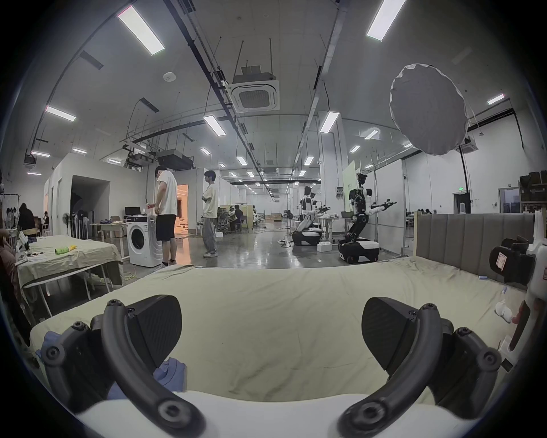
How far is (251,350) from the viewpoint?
1.079 feet

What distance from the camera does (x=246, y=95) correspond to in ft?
8.76

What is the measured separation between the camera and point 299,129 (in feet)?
23.06

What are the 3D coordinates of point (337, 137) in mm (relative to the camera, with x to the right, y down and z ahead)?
(2719, -3504, 5995)

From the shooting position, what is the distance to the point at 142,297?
1.676 ft

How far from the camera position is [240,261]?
110.82 inches

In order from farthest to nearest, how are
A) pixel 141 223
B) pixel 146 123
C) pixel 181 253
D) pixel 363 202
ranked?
pixel 146 123 > pixel 181 253 > pixel 363 202 > pixel 141 223

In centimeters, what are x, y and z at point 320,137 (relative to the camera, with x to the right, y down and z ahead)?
(202.6, -352.2, 618.4)

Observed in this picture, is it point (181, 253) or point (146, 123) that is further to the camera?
point (146, 123)

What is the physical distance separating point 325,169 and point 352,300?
6.34 metres

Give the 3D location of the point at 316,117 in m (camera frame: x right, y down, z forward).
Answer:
(1.895, -4.586, 6.140)

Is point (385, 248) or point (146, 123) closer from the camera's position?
point (385, 248)

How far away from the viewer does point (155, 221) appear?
2.19 m

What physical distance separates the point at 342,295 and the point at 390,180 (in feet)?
9.79

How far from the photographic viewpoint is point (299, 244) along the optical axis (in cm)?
414.6

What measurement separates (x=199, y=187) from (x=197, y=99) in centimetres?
386.5

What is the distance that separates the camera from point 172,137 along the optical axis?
20.909ft

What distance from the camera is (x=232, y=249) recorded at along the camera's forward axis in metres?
3.87

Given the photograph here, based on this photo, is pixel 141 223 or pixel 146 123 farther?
pixel 146 123

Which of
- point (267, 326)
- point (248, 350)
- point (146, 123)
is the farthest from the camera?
point (146, 123)

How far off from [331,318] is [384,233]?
127.67 inches

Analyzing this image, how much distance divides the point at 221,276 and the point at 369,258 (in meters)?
2.43

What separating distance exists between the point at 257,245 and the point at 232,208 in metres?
3.54
